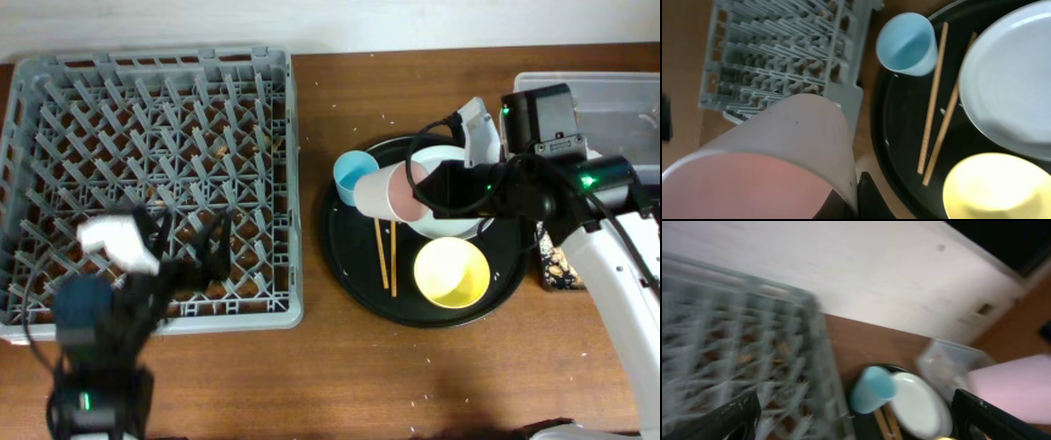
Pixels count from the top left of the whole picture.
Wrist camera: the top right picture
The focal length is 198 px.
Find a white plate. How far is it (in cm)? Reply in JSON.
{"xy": [1008, 79], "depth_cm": 26.2}
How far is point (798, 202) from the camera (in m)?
0.113
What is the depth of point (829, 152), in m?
0.082
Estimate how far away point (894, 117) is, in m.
0.349
